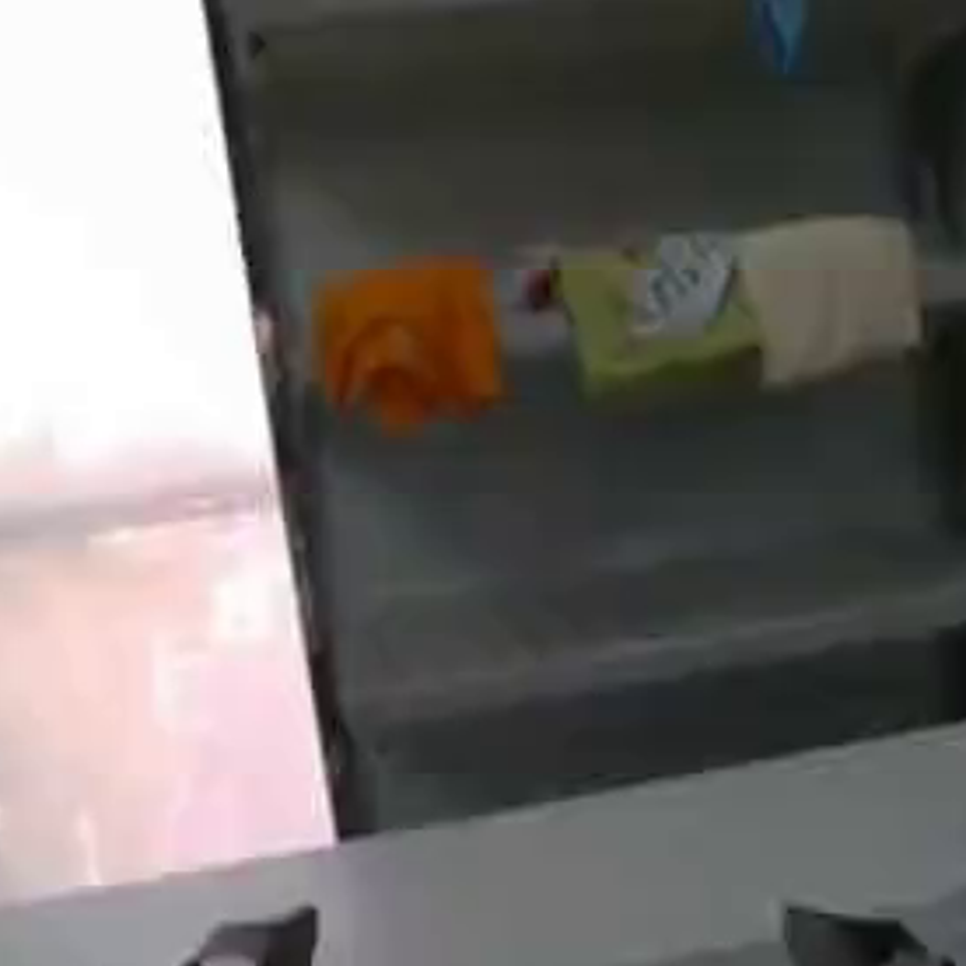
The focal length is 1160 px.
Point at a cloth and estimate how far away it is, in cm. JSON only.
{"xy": [824, 267], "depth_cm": 121.5}
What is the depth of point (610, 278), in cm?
118.9
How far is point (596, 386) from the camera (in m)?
1.196
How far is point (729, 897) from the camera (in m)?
0.564
